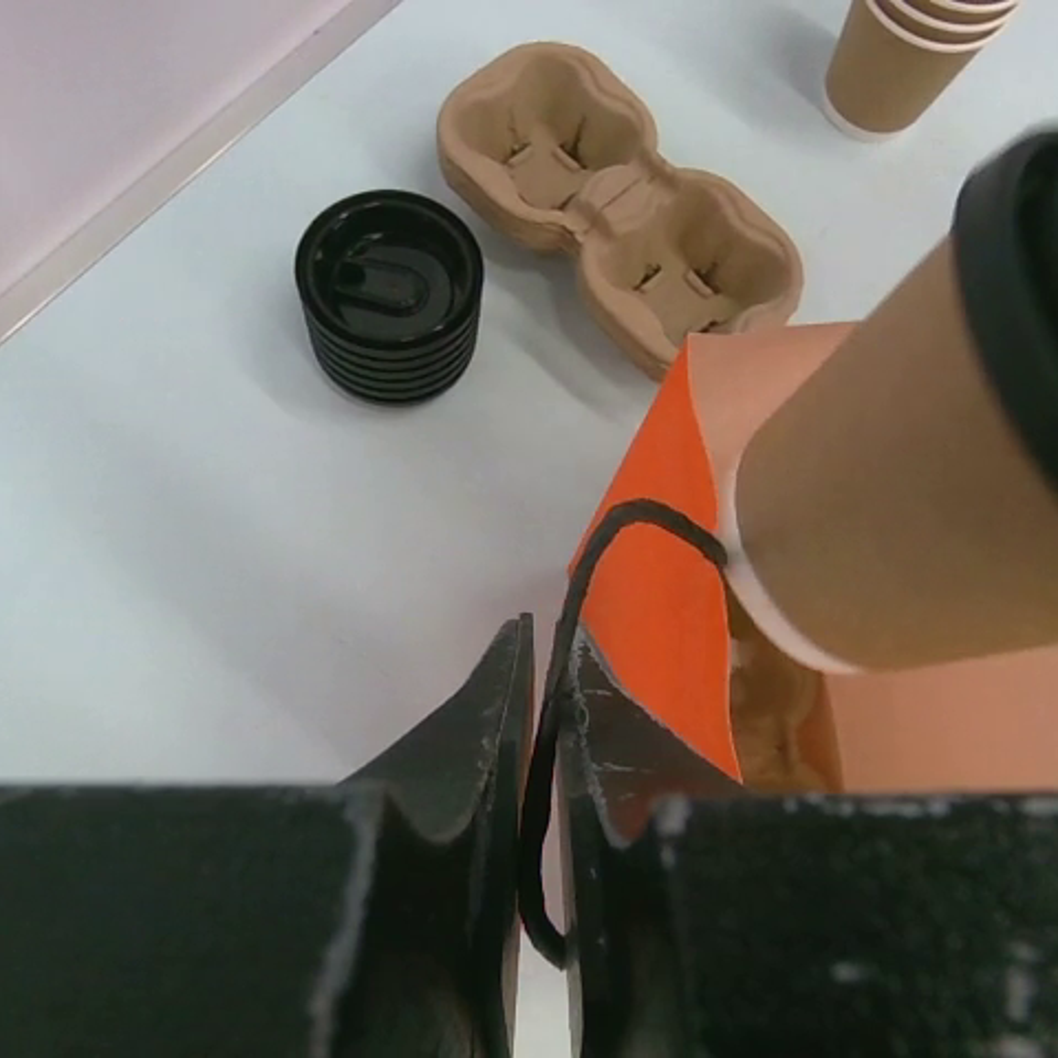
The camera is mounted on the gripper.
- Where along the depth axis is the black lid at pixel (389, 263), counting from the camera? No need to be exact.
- 433 mm
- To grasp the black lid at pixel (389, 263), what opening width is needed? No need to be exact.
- 84 mm
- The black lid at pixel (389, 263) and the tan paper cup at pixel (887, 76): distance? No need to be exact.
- 310 mm
